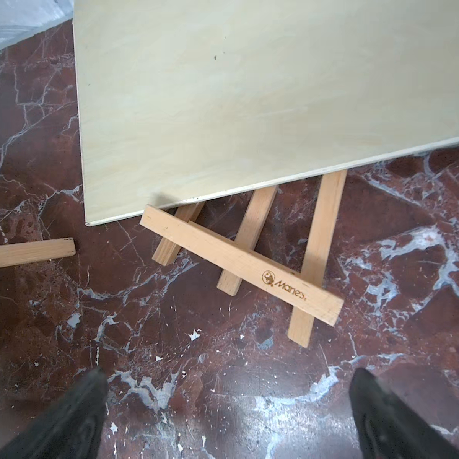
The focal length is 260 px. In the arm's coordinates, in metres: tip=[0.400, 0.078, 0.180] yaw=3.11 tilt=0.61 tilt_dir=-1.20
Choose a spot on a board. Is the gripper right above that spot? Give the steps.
Board: at (265, 99)
Where the gripper would land: (273, 300)
Error right in the picture ≈ -0.002 m
Error up in the picture ≈ 0.175 m
Picture right, in the arm's axes = (cos(yaw), sin(yaw)) = (cos(3.11), sin(3.11)) = (-1.000, 0.032)
Picture up, in the arm's axes = (-sin(yaw), cos(yaw)) = (-0.032, -1.000)
Move = error right × picture right + error up × picture up = -0.002 × (-1.000, 0.032) + 0.175 × (-0.032, -1.000) = (-0.004, -0.175) m
Target = tip + move = (0.400, 0.078) + (-0.004, -0.175) = (0.396, -0.097) m
Distance to move = √((-0.004)² + (-0.175)²) = 0.175 m
Lined up (within 0.02 m)? 0.175 ≥ 0.02, so no
